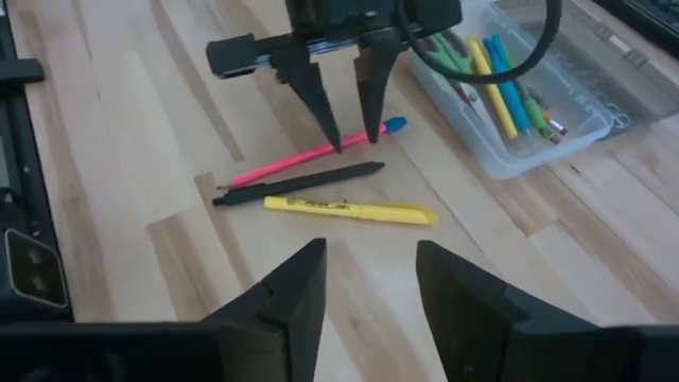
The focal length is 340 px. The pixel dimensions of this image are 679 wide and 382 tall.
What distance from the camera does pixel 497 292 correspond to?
70 mm

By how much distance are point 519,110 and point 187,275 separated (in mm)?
328

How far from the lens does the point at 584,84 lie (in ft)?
1.315

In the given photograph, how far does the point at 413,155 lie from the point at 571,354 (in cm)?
28.2

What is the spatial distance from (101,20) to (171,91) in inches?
5.31

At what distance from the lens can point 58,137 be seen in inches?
11.11

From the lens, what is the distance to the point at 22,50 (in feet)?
1.071

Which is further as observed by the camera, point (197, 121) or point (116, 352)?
point (197, 121)

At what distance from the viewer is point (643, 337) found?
0.035 metres

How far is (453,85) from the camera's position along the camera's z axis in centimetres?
34.7

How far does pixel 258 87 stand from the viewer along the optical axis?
1.113 feet

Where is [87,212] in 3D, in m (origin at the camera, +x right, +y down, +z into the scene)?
(-0.187, 0.014, 0.252)

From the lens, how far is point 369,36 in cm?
25.3

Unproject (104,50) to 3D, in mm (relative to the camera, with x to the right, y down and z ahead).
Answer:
(-235, -142, 340)

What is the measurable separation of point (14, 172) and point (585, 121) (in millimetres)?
498

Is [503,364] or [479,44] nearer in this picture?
[503,364]

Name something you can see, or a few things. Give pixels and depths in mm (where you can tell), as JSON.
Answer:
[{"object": "tray", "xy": [527, 149]}, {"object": "blue cap", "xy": [396, 124], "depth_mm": 327}, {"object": "yellow highlighter", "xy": [350, 212], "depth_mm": 272}, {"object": "black pen", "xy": [299, 183], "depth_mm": 281}]
